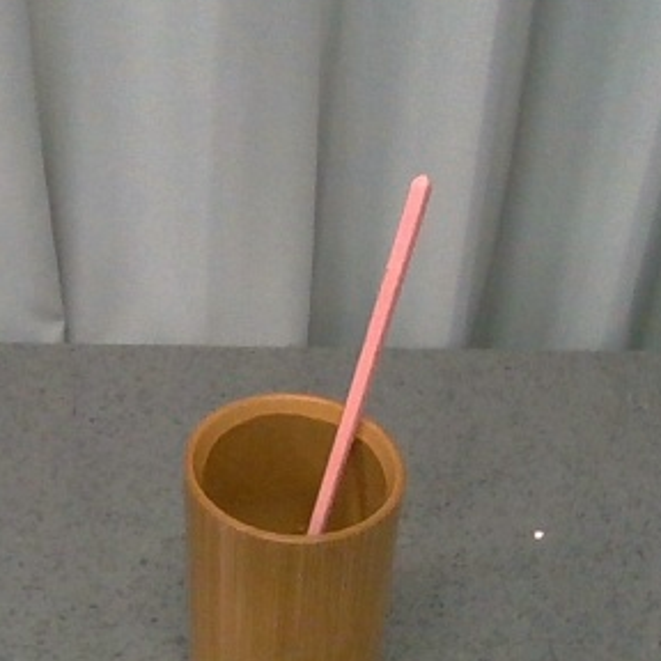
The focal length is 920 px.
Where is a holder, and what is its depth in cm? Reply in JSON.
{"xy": [297, 604], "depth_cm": 32.3}
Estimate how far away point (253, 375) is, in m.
0.607
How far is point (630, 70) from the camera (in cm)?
56.0
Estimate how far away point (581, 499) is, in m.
0.508
